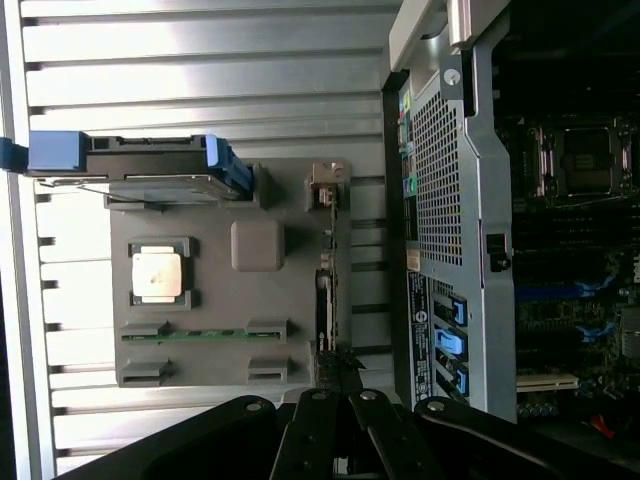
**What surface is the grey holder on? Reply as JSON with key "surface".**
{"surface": "ridged silver metal"}

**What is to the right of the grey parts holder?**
An open computer case

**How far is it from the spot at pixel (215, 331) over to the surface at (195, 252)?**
roughly 7.4 centimetres

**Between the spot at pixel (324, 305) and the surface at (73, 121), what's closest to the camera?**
the spot at pixel (324, 305)

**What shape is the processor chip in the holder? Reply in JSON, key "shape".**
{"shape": "square"}

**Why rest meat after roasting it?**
Resting lets the juices settle back through the meat, so less runs out when it is cut.

